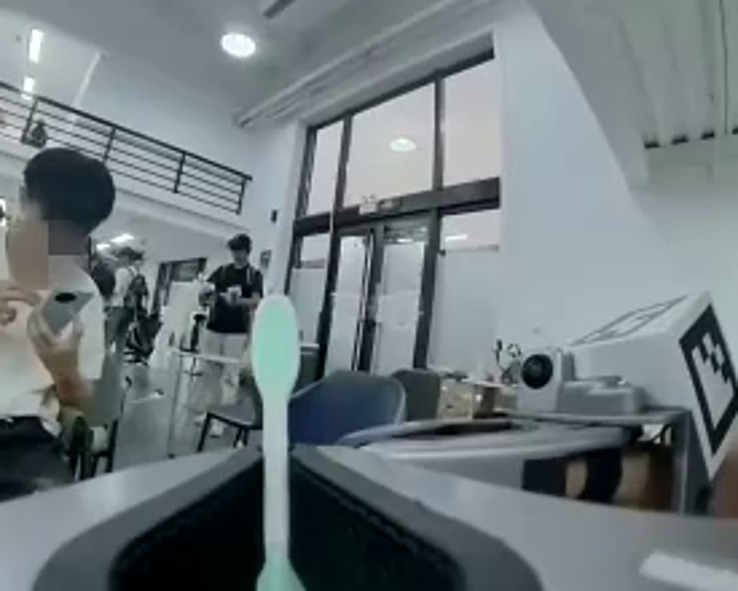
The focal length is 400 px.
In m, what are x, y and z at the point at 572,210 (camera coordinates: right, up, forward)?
(1.797, 0.696, 3.440)

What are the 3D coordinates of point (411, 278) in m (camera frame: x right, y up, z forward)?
(0.515, 0.204, 4.892)

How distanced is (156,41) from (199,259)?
4039mm

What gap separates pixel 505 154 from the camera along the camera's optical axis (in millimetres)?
3884

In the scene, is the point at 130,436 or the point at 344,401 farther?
the point at 130,436

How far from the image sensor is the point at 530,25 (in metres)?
3.78

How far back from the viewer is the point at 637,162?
281.7 centimetres

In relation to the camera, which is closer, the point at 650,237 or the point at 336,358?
the point at 650,237

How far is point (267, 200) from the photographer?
21.018 feet

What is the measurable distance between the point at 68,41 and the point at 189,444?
6139mm

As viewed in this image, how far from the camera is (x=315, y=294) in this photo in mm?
5886

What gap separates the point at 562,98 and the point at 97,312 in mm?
4160

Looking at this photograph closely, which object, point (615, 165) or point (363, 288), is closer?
point (615, 165)

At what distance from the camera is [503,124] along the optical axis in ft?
12.91

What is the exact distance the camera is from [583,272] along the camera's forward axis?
3.34 metres

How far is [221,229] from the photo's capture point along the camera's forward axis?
633.7 cm

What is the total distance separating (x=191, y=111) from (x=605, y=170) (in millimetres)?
6071

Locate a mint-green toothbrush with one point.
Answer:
[272, 406]
